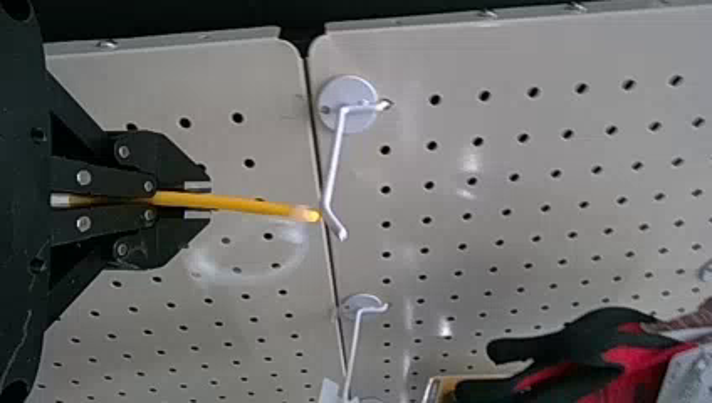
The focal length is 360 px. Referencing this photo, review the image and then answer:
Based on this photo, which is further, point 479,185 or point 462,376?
point 462,376

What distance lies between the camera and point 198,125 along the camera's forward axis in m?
0.202

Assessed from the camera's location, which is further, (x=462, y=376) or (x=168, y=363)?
(x=462, y=376)

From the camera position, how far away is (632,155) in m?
0.242

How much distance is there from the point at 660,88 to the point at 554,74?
0.071 meters

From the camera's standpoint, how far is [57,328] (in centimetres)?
28.4

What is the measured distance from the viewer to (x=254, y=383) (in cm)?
35.6

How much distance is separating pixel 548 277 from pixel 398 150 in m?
0.186

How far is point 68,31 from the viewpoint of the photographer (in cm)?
18.6

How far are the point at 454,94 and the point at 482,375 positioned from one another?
12.45 inches

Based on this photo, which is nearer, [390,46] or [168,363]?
[390,46]

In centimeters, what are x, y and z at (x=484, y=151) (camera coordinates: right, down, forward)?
(8.1, -3.1, 23.0)

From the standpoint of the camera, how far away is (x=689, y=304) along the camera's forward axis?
0.348 meters

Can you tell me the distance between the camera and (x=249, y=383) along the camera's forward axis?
355 mm

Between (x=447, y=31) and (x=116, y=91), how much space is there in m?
0.175

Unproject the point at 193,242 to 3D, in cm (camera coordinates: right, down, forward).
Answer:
(-11.2, 2.9, 24.9)

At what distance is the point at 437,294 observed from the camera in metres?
0.305

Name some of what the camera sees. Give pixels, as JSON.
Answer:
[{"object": "bare hook", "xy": [335, 168]}]
